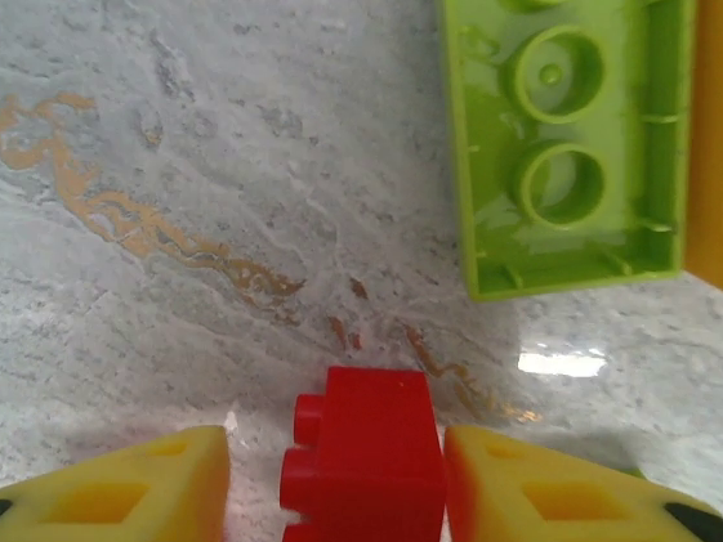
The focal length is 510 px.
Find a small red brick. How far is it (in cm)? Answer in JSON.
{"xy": [362, 462], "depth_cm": 7.3}
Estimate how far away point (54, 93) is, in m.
0.087
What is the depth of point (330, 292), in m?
0.095
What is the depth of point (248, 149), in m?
0.088
